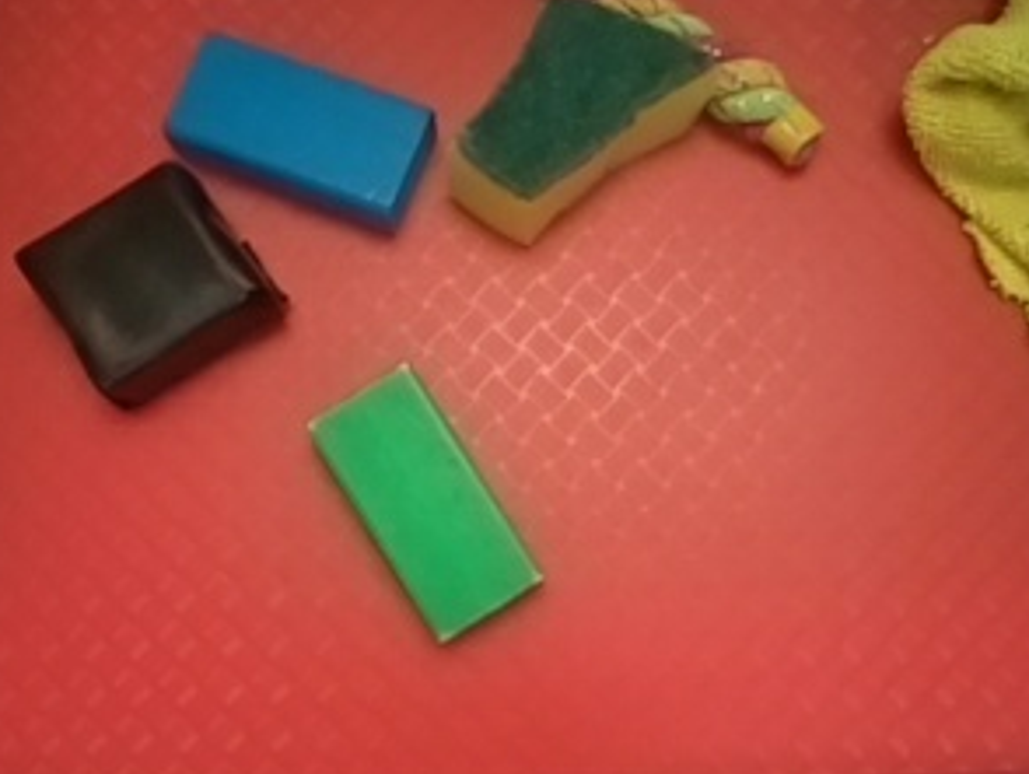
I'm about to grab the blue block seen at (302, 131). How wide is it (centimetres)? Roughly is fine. 3cm
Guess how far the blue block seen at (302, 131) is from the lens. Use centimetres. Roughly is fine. 28cm
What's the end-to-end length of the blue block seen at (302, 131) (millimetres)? 62mm
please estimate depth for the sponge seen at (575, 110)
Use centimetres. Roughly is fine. 26cm
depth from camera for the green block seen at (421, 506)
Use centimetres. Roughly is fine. 27cm
